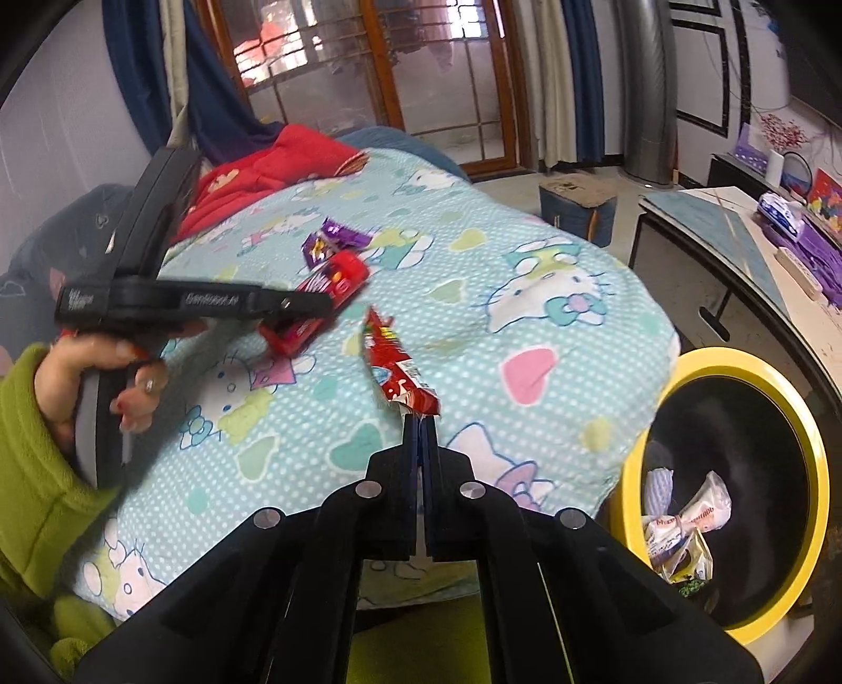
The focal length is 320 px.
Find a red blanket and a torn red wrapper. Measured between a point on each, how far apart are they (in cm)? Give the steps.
Red blanket: pixel (302, 153), depth ≈ 47.8 cm
Torn red wrapper: pixel (393, 366), depth ≈ 15.3 cm
Difference across the image ≈ 40.4 cm
Depth difference = 47.8 − 15.3 = 32.5 cm
Straight-line distance = √(difference across the image² + depth difference²) = √(40.4² + 32.5²) = 51.8 cm
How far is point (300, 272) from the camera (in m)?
0.30
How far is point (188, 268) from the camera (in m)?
0.40
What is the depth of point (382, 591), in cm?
12.9
